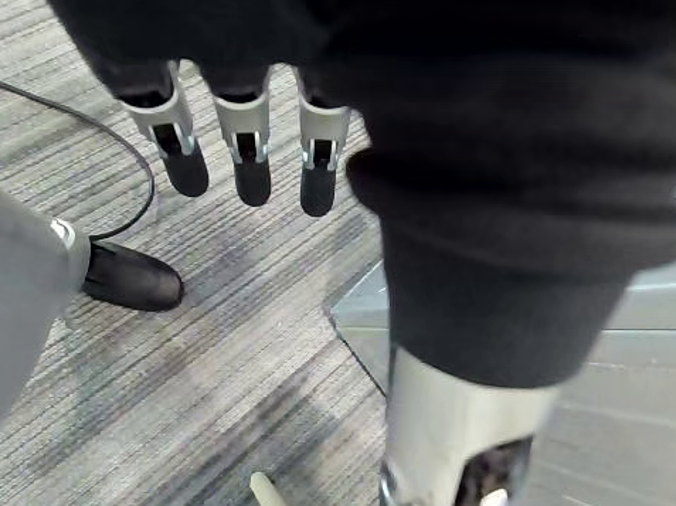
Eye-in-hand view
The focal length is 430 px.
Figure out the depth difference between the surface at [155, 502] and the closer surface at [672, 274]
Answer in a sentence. Relative to the camera, the surface at [155, 502] is deeper than the surface at [672, 274] by 10.0 inches.
